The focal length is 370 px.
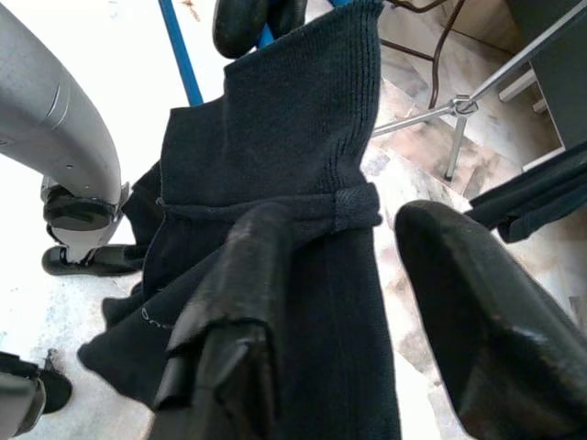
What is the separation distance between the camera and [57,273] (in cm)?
71.2

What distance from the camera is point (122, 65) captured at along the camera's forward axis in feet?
3.171

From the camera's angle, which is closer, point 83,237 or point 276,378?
point 276,378

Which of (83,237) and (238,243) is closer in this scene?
(238,243)

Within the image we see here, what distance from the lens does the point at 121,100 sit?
0.928 m

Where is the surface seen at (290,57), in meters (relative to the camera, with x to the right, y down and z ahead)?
(-0.001, -0.052, 0.122)

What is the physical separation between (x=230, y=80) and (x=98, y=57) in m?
1.005

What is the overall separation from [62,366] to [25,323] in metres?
0.105

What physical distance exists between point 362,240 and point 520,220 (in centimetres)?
71.8

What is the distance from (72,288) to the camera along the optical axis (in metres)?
0.726

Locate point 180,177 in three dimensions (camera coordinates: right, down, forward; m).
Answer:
(-0.050, -0.017, 0.162)

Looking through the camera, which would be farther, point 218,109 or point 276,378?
point 218,109

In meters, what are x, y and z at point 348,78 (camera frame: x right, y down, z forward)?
(0.016, -0.040, 0.109)

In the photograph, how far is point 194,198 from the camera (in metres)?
0.157

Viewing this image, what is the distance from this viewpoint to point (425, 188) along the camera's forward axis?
1.213 m

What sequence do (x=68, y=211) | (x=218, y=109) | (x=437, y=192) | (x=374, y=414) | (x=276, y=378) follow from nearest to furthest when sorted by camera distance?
(x=276, y=378), (x=374, y=414), (x=218, y=109), (x=68, y=211), (x=437, y=192)

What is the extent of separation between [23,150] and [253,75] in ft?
0.854

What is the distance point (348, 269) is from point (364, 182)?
0.096 ft

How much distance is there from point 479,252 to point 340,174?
2.06 inches

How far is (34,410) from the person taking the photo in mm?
413

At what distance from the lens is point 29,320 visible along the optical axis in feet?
2.229

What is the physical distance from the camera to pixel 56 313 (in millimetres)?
699

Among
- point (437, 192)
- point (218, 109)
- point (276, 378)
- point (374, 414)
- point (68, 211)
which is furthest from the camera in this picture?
point (437, 192)
